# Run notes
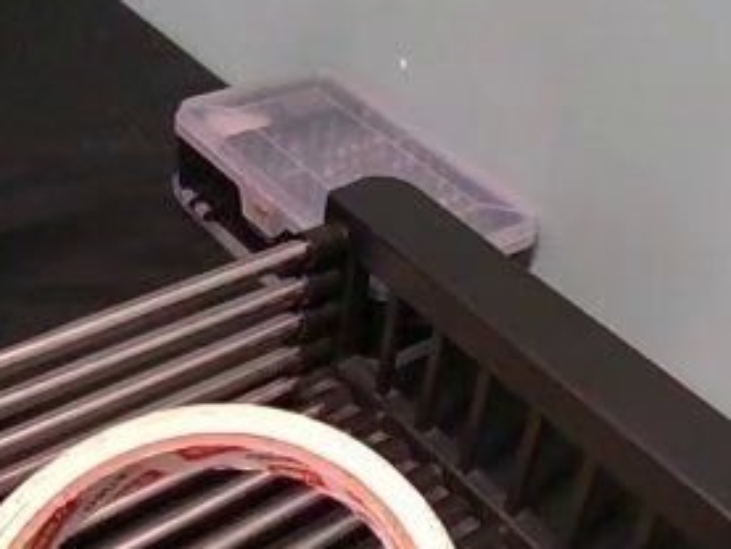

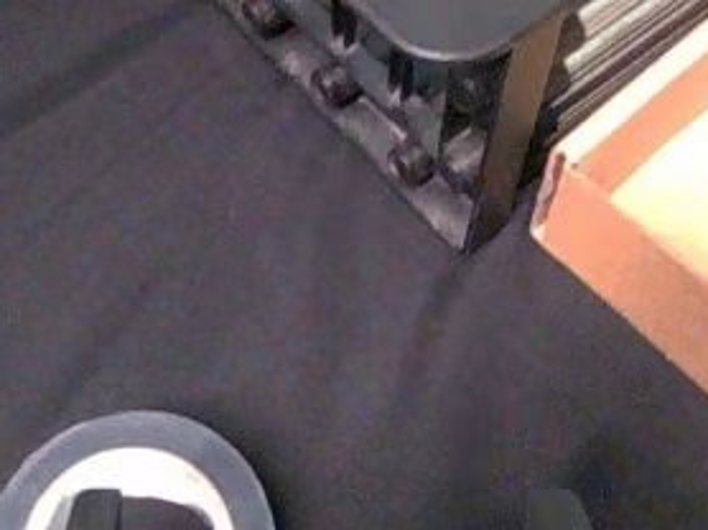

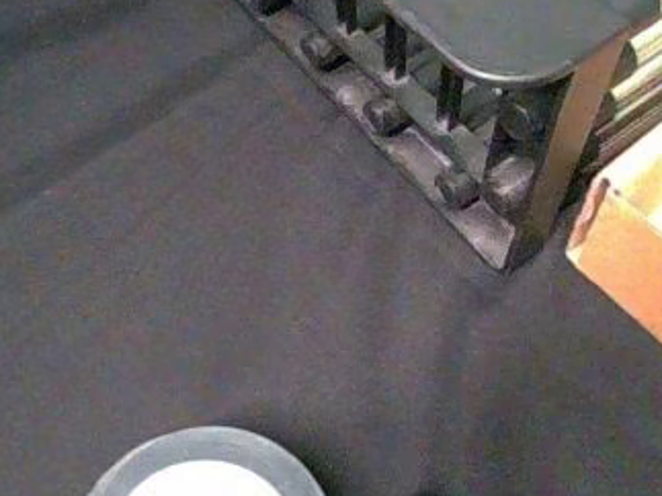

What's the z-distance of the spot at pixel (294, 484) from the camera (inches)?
6.9 in
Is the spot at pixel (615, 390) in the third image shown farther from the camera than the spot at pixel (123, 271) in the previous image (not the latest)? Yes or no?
no
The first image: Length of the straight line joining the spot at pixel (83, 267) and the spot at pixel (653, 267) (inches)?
9.6 in
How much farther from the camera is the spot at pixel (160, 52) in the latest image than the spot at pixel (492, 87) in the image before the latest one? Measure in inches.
2.7 in
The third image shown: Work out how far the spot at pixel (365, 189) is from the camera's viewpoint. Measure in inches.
9.2 in
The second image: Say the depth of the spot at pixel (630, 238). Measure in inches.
8.8 in
